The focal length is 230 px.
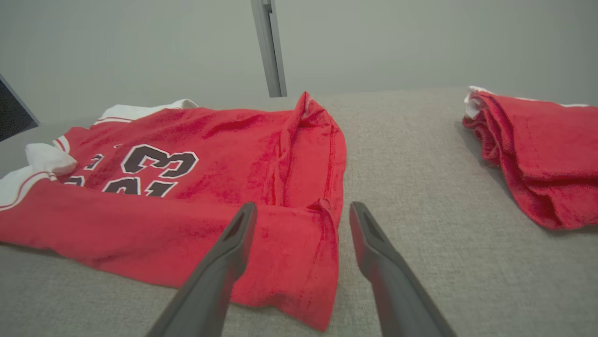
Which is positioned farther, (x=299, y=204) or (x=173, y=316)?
(x=299, y=204)

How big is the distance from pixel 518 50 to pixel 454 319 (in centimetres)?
74.9

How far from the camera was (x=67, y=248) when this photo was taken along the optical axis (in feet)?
0.571

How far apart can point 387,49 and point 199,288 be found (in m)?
0.707

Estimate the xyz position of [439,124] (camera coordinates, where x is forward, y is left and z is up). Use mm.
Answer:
(273, -171, 74)

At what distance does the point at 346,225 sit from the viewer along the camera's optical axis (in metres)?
0.175

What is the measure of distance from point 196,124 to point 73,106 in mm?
944

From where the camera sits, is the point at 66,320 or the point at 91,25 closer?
the point at 66,320

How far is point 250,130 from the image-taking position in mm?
282

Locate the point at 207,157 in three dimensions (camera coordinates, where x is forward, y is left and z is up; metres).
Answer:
(0.250, 0.098, 0.031)

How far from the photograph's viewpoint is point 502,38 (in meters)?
0.535

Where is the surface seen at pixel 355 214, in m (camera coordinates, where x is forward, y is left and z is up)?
(0.099, -0.025, -0.012)

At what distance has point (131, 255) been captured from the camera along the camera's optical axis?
16.6 cm

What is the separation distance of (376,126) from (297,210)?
0.176 metres

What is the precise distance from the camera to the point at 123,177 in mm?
235

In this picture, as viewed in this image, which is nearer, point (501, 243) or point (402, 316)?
point (402, 316)

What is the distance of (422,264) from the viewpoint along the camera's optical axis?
0.150 meters

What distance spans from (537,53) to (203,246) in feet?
2.797

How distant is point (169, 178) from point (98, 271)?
0.097 meters

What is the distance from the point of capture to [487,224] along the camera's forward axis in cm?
16.6

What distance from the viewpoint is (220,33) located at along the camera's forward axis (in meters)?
0.640

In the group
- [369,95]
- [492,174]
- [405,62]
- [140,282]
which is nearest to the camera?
[140,282]

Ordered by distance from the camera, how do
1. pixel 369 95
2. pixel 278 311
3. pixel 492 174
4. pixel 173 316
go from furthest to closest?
pixel 369 95 → pixel 492 174 → pixel 278 311 → pixel 173 316
